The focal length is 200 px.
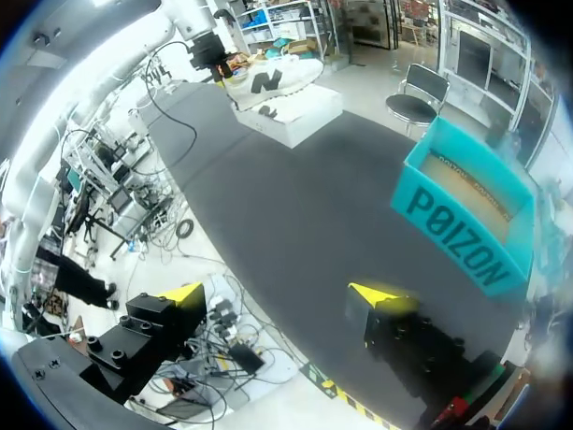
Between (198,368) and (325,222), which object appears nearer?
(325,222)

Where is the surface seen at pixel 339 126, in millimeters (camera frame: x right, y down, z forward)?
(200, -327, 664)

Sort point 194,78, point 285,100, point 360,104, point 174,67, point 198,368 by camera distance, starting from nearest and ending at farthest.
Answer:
point 285,100 → point 198,368 → point 360,104 → point 174,67 → point 194,78

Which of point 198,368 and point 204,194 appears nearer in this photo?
point 204,194

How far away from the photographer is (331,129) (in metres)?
0.662

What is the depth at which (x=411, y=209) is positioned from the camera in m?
0.399

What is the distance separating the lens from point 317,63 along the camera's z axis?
16.36 inches

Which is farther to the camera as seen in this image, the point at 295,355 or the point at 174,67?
the point at 174,67

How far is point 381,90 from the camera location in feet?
6.796

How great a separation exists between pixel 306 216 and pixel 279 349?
0.824 metres

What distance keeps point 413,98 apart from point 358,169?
1.101m

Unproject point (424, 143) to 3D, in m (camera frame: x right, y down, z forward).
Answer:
(0.363, -0.186, 0.398)

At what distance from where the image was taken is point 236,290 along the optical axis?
3.707ft

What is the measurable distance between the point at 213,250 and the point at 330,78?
2.850 meters

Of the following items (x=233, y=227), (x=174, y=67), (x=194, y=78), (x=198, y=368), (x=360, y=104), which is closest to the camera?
(x=233, y=227)

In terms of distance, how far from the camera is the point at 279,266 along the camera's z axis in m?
0.454

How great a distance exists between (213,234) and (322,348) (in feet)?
1.369

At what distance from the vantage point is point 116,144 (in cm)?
235.6

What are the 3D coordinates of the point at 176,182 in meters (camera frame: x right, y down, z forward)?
(-0.455, -0.135, 0.721)

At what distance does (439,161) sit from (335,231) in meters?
0.440

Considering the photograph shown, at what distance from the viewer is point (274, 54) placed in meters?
2.490

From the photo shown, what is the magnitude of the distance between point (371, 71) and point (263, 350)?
3.844 metres

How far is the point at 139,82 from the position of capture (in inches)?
100.66
